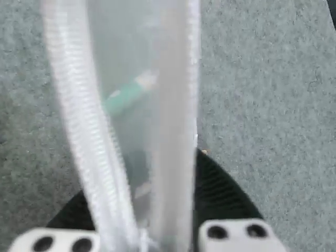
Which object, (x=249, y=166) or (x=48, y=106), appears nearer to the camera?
(x=48, y=106)

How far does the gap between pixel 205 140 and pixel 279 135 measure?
0.115 m

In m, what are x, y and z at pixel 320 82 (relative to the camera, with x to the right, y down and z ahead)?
(0.232, -0.061, 0.356)

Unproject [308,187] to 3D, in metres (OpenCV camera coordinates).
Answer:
(0.201, 0.090, 0.335)

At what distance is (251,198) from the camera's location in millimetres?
297

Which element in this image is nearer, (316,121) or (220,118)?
(220,118)

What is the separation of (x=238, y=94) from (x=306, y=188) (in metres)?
0.168

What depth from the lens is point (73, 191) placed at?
0.730 feet

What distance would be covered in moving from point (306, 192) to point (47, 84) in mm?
352

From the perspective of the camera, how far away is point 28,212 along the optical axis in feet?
0.686

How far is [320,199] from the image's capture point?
0.343 metres

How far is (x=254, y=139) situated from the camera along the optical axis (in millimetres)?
304

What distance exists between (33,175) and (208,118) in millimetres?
189

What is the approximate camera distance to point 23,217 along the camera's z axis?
20.7cm

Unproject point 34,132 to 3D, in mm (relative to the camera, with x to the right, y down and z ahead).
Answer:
(-117, 8, 215)

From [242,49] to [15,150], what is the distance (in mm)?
276

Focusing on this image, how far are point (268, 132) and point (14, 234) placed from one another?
0.980 feet

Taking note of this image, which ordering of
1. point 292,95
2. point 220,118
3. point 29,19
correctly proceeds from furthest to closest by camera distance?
point 292,95
point 220,118
point 29,19

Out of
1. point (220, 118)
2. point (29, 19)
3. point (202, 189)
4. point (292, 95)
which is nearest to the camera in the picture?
point (202, 189)

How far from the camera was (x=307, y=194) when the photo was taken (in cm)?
33.4

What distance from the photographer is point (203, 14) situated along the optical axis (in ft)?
0.942

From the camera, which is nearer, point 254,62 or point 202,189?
point 202,189

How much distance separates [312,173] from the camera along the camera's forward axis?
0.339 meters
